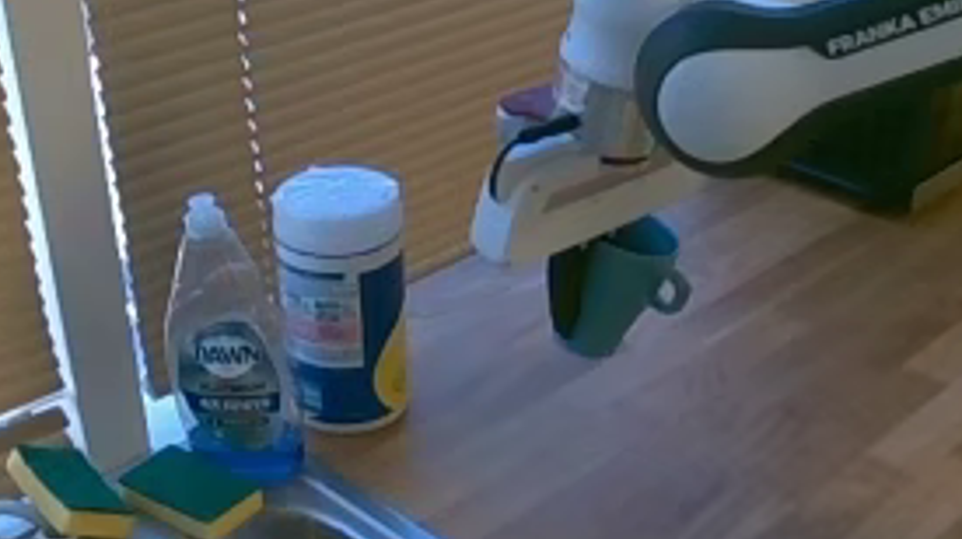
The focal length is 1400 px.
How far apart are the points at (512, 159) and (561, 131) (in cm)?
3.9
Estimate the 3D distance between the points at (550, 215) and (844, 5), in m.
0.264
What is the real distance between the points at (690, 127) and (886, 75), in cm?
10.5
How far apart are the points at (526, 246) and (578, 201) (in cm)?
4.8
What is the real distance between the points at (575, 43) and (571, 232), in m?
0.130
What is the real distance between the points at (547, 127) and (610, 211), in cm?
9.9
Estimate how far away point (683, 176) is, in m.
0.997
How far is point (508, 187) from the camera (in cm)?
89.5
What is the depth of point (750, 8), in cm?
75.0
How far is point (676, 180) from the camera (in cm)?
99.3
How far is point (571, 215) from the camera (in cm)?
93.6
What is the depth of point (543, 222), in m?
0.921
